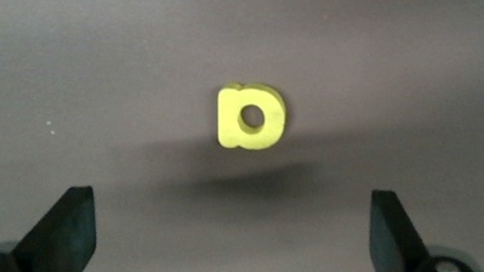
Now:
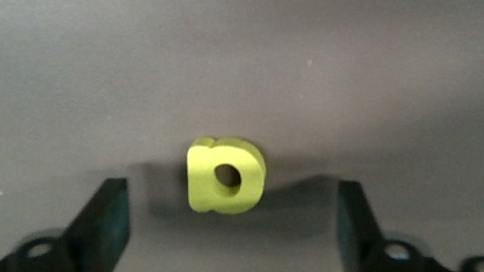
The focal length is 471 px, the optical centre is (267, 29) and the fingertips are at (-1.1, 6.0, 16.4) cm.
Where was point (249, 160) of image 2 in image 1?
[271, 102]
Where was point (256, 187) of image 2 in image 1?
[277, 125]
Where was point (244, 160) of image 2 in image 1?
[267, 102]
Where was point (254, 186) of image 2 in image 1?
[275, 124]
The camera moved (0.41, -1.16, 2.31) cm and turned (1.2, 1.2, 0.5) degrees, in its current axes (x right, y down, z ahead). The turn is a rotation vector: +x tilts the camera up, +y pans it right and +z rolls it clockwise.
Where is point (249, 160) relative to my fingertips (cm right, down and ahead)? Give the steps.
In image 1: (271, 102)
Lens distortion: small
Without the rotation = (271, 102) rotated by (-1.2, -1.2, -0.5) degrees = (262, 112)
Shift in y = 112 − 160 = -48 px
Pixels from centre = 112 − 29 = 83 px
Depth = (focal length × move down − pixels from centre × move ahead) / shift = (471 × (-1.16) − 83 × 2.31) / (-48) = (-546.36 − 191.73) / (-48) = -738.09 / (-48) = 15.4 cm
Right of the camera = (x − centre x) × depth / focal length = (249 − 267) × 15.4 / 471 = -0.6 cm
Down from the camera = (y − centre y) × depth / focal length = (160 − 29) × 15.4 / 471 = 4.3 cm
From the fingertips = (right, down, depth) − fingertips = (-0.6, 4.3, 15.4) − (-1.1, 6.0, 16.4) = (0.5, -1.7, -1.0) cm
Would the fingertips close on that exact spot? maybe
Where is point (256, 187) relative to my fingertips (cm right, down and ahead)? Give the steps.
In image 1: (277, 125)
Lens distortion: small
Without the rotation = (277, 125) rotated by (-1.2, -1.2, -0.5) degrees = (268, 135)
Shift in y = 135 − 187 = -52 px
Pixels from centre = 135 − 29 = 106 px
Depth = (focal length × move down − pixels from centre × move ahead) / shift = (471 × (-1.16) − 106 × 2.31) / (-52) = (-546.36 − 244.86) / (-52) = -791.22 / (-52) = 15.2 cm
Right of the camera = (x − centre x) × depth / focal length = (256 − 267) × 15.2 / 471 = -0.4 cm
Down from the camera = (y − centre y) × depth / focal length = (187 − 29) × 15.2 / 471 = 5.1 cm
From the fingertips = (right, down, depth) − fingertips = (-0.4, 5.1, 15.2) − (-1.1, 6.0, 16.4) = (0.7, -0.9, -1.2) cm
Would the fingertips close on that exact spot? yes
